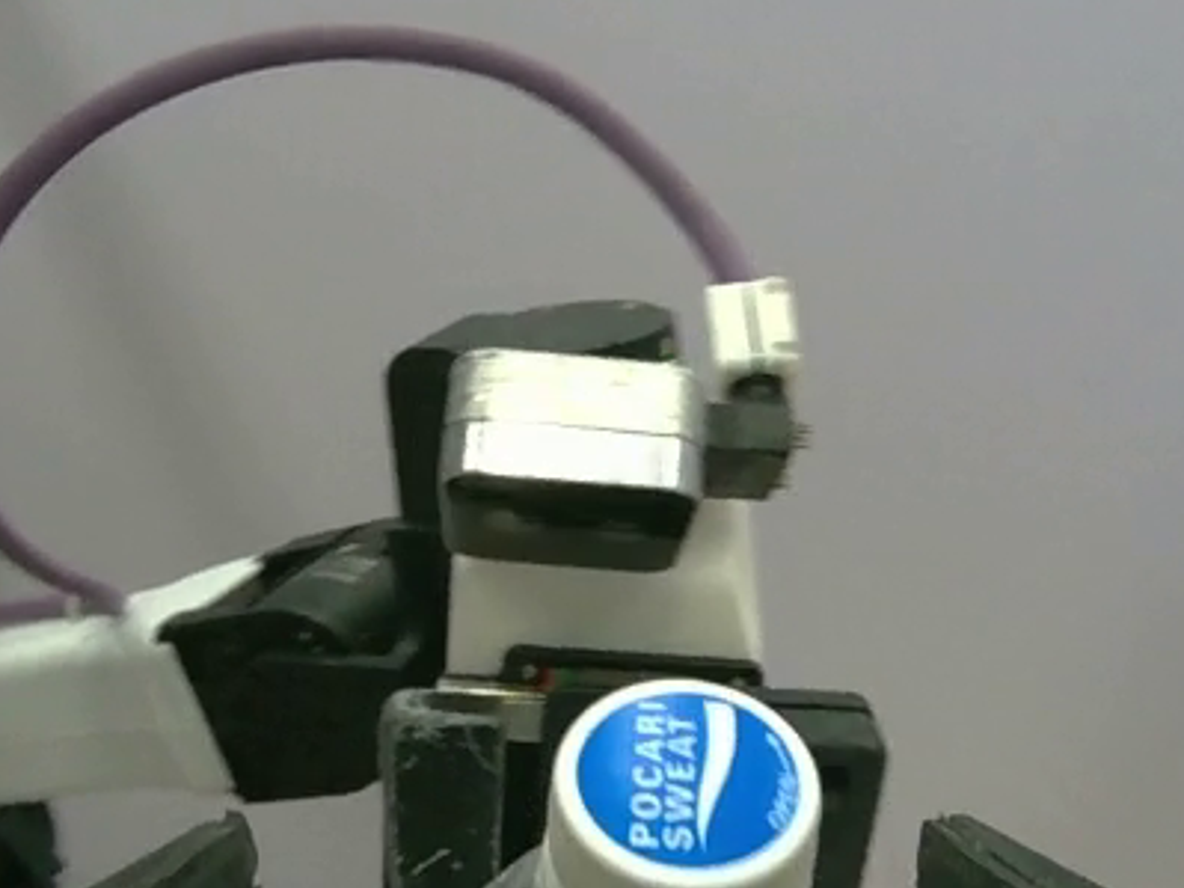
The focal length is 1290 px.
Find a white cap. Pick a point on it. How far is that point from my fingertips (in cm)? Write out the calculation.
Where the fingertips would meet: at (587, 852), depth ≈ 14.6 cm
White cap: at (683, 779), depth ≈ 13.9 cm
Forward = object depth − fingertip depth = 13.9 − 14.6 = -0.7 cm
Right of the fingertips ≈ 1.1 cm
Down from the fingertips ≈ -0.9 cm
Straight-line distance = √(forward² + right² + down²) = √((-0.7)² + 1.1² + (-0.9)²) = 1.6 cm
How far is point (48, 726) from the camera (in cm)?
39.4
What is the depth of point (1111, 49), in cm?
59.5
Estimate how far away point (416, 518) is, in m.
0.336
